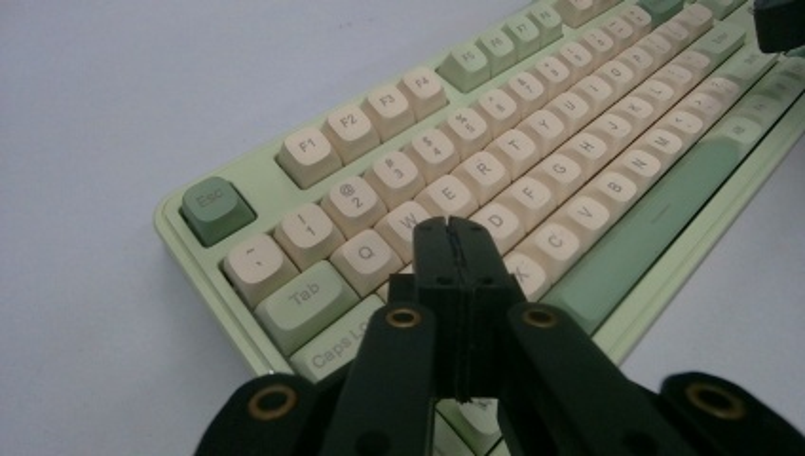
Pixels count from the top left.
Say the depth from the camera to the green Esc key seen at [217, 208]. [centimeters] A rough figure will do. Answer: Close to 13 centimeters.
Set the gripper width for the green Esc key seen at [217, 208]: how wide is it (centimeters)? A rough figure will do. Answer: Roughly 2 centimeters.
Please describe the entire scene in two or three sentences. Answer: A computer keyboard with a pale green case and cream and green keycaps lies diagonally on a plain, light-coloured surface. A black gripper with brass-coloured rings at its joints extends from the bottom of the view over the left part of the keyboard. Part of another dark object is visible at the upper right edge.
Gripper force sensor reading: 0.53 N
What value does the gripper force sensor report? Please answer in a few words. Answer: 0.53 N
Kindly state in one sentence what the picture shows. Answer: The picture shows a black robotic gripper positioned over a green and cream keyboard on a pale surface.
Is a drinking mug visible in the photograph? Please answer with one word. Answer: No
